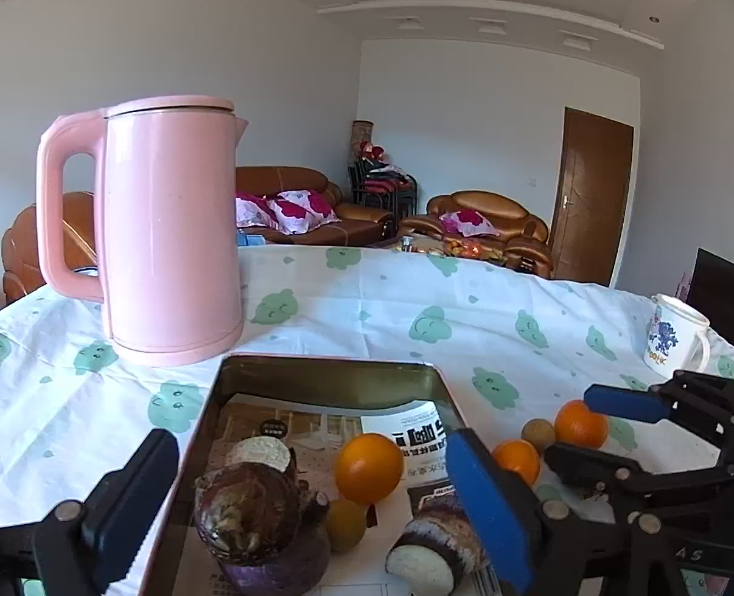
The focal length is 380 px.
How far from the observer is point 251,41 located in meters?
2.65

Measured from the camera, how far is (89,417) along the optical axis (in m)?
0.20

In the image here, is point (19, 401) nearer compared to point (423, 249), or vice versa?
point (19, 401)

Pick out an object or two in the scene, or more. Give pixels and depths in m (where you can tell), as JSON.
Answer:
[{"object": "small yellow fruit", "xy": [346, 525], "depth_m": 0.149}, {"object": "pink kettle", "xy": [166, 227], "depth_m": 0.263}, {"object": "pink tin box", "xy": [333, 370], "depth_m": 0.249}, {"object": "white mug", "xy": [677, 336]}, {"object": "dark purple fruit", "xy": [260, 531], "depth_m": 0.096}]

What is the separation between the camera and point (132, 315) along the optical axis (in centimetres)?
27.0

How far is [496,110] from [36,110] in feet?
14.16

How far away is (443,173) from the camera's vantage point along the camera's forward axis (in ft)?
13.88

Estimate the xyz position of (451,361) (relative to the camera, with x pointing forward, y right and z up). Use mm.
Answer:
(359, 85, -61)

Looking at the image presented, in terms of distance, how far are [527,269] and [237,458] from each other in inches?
130.61

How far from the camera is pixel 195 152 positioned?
257 millimetres

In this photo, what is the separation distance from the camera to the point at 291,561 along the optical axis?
0.363ft

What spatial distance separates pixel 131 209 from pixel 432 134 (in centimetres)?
446.5

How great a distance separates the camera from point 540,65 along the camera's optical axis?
11.125 feet

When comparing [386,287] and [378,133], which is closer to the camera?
[386,287]

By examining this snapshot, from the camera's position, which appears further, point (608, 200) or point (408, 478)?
point (608, 200)

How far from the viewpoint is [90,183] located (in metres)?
1.79

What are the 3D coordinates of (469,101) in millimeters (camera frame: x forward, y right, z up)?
(3865, 1280, 2327)

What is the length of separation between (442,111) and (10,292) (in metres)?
4.47
